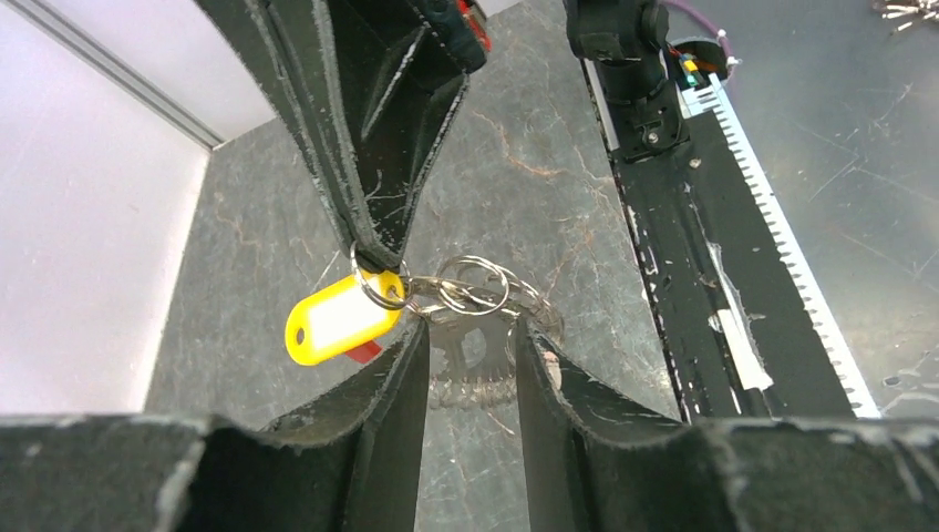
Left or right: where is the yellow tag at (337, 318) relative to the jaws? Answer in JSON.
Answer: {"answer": "left"}
